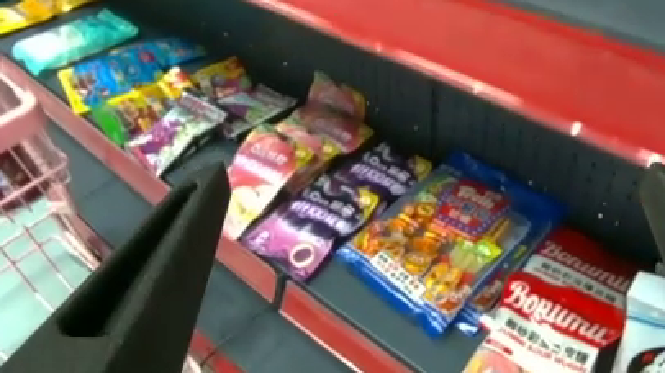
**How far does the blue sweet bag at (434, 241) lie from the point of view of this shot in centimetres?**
63.4 centimetres

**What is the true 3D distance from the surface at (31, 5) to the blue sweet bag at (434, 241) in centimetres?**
108.3 centimetres

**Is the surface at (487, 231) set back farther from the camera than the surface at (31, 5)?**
no

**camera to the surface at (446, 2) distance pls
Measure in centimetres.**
24.6 centimetres

